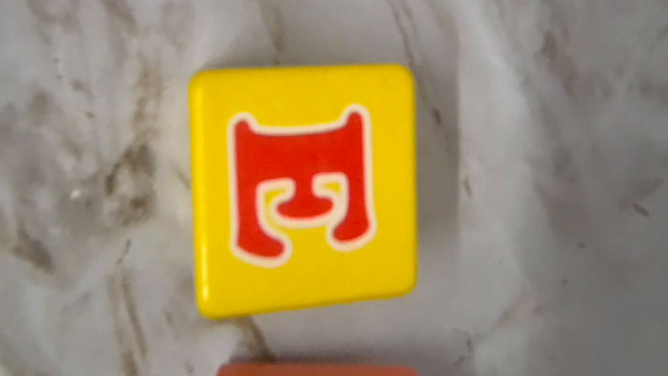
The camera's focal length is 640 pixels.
<question>What's the minimum gripper opening that fits around the block seen at (300,138)?</question>
<answer>29 mm.</answer>
<question>What is the depth value of the block seen at (300,138)?</question>
<answer>80 mm.</answer>
